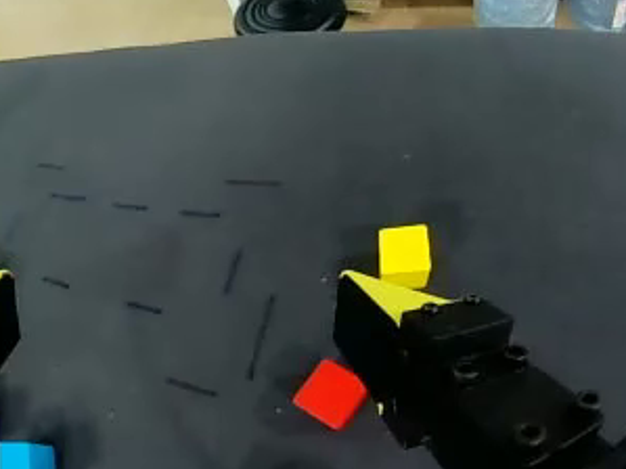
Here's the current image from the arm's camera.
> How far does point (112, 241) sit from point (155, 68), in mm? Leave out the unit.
215
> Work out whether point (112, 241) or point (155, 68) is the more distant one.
point (155, 68)
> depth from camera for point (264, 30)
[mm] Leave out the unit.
1046
